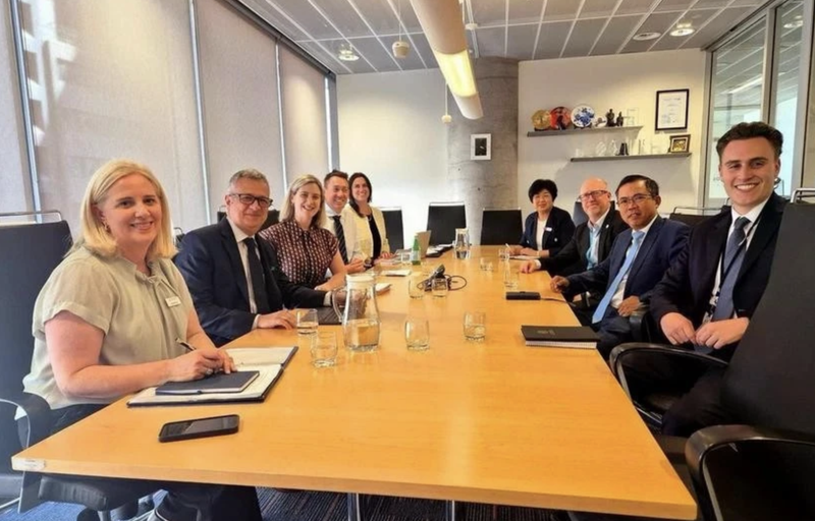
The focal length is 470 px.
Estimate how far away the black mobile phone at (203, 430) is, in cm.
89.8
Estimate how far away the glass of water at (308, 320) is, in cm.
155.0
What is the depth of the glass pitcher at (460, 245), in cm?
366.8
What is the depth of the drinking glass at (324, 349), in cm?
129.5
